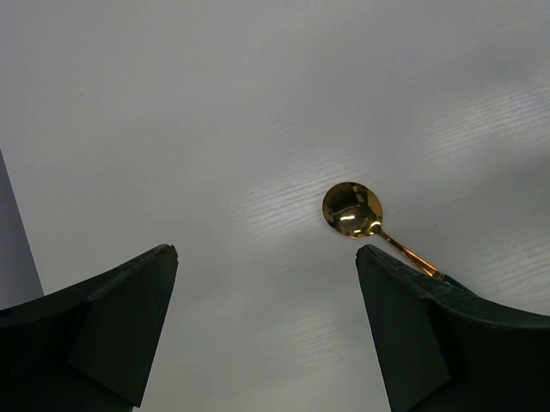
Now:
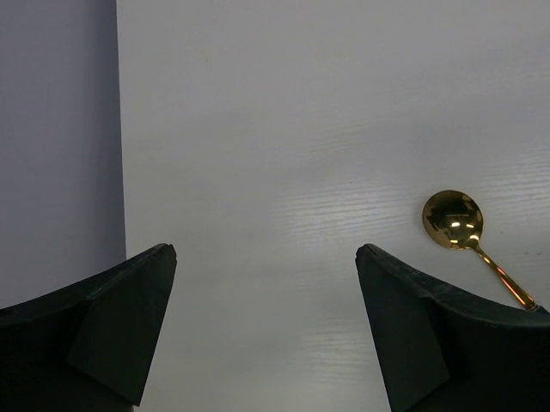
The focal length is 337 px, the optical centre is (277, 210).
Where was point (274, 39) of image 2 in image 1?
[147, 59]
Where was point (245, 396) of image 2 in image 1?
out of view
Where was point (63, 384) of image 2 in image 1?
on the gripper
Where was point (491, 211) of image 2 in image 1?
[386, 193]
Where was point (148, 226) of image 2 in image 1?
[66, 279]
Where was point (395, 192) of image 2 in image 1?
[296, 194]
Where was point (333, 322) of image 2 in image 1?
[266, 333]
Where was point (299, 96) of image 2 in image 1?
[184, 115]
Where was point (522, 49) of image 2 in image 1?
[382, 30]
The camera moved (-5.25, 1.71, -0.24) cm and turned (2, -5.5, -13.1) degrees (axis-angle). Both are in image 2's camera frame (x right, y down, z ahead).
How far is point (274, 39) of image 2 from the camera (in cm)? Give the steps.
In image 1: (147, 59)
Lens distortion: small
Without the rotation = (147, 59) rotated by (-2, 5.5, 13.1) degrees = (219, 56)
Disparity in x = 219 − 274 = -55 px
Pixels from centre = 219 − 277 = -58 px
Depth = (focal length × move right − pixels from centre × move ahead) ÷ disparity = (337 × (-5.25) − (-58) × (-0.24)) ÷ (-55) = (-1769.25 − 13.92) ÷ (-55) = -1783.17 ÷ (-55) = 32.4 cm
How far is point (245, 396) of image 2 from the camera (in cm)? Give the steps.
In image 1: out of view, so can't triangulate
Depth ≈ 29.4 cm
